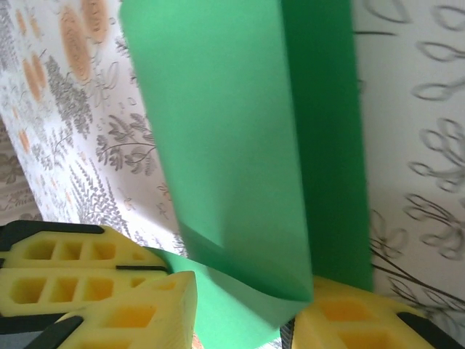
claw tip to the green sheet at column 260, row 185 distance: 0.03 m
